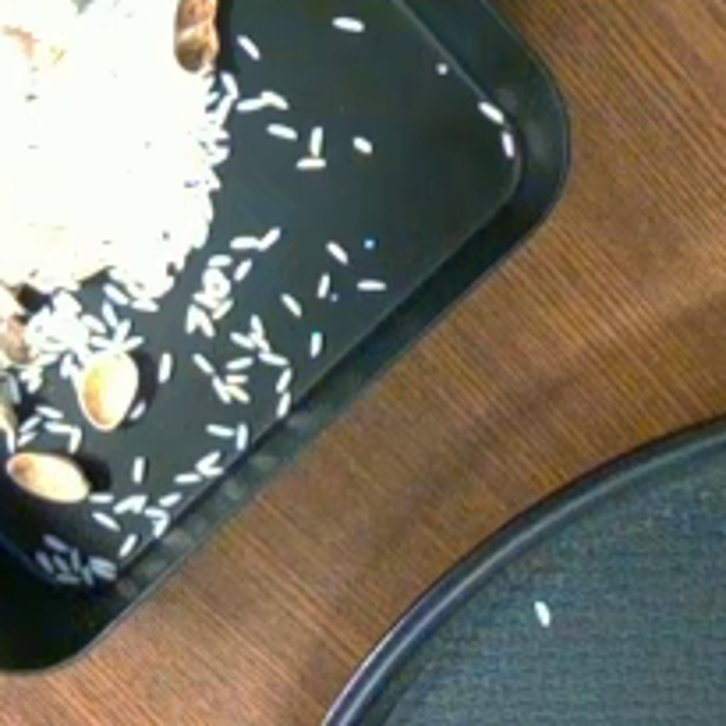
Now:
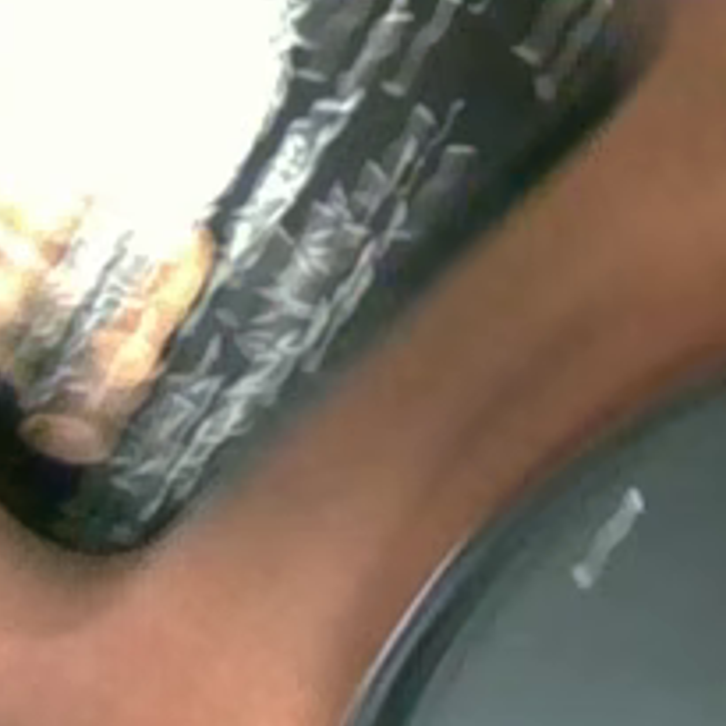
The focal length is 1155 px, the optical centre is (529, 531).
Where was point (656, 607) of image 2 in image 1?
[584, 682]
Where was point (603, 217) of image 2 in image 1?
[530, 315]
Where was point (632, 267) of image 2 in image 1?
[558, 361]
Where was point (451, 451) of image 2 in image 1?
[387, 533]
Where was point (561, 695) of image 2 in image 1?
out of view
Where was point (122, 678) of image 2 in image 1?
out of view
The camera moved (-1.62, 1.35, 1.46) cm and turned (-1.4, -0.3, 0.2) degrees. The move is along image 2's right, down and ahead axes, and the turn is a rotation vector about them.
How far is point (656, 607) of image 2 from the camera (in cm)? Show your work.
Match in image 1: (584, 682)
Lens distortion: small
With the camera's turn undone = (584, 682) rotated by (1.4, 0.3, -0.2) degrees = (590, 653)
Shift in x = 590 - 656 = -66 px
Pixels from centre = 590 - 529 = 61 px
Depth = (focal length * move right - pixels from centre * move ahead) / shift = (1155 * (-1.62) - 61 * 1.46) / (-66) = (-1871.1 - 89.06) / (-66) = -1960.16 / (-66) = 29.7 cm
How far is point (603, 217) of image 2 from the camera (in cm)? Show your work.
Match in image 1: (530, 315)
Lens distortion: small
With the camera's turn undone = (530, 315) rotated by (1.4, 0.3, -0.2) degrees = (535, 286)
Shift in y = 286 - 217 = 69 px
Pixels from centre = 286 - 531 = -245 px
Depth = (focal length * move down - pixels from centre * move ahead) / shift = (1155 * 1.35 - (-245) * 1.46) / 69 = (1559.25 - (-357.7)) / 69 = 1916.95 / 69 = 27.8 cm
